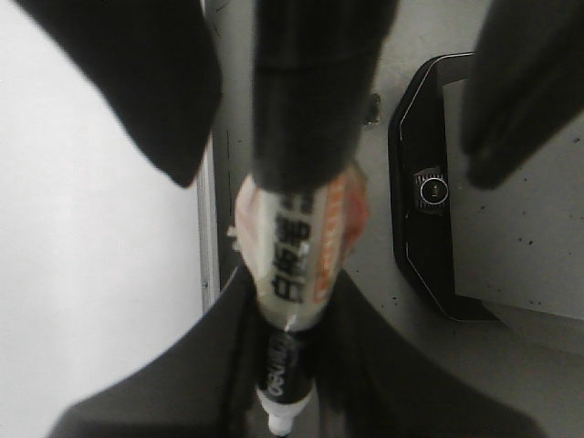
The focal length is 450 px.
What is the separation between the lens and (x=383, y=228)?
102.4 centimetres

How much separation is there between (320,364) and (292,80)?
6.7cm

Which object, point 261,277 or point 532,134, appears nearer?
point 532,134

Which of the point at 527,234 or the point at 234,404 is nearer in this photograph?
the point at 234,404

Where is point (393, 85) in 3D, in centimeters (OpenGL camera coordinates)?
(22.7, 25.5, -100.8)

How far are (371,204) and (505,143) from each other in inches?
37.99

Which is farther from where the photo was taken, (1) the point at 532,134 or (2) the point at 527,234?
(2) the point at 527,234

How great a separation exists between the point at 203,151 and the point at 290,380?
0.201 feet

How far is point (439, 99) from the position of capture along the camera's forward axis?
0.867 m

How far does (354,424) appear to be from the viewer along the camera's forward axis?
7.2cm

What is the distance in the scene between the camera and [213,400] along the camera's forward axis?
0.060 meters

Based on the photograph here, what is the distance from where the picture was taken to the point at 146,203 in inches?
13.25

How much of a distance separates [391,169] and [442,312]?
1.060 feet

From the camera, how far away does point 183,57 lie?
0.233 feet

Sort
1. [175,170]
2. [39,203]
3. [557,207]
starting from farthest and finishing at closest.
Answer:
[557,207] → [39,203] → [175,170]

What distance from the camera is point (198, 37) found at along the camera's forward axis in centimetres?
7.4

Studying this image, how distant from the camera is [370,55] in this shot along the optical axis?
7.2cm

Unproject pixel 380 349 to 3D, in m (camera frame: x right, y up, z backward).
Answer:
(0.016, -0.028, -0.083)

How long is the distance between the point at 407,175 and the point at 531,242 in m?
0.351

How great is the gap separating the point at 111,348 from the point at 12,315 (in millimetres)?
70

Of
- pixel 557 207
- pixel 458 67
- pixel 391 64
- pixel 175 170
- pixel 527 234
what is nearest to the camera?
pixel 175 170

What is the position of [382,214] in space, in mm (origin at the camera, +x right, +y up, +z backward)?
(206, -37, -1024)

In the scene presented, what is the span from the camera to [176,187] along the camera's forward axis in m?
0.357
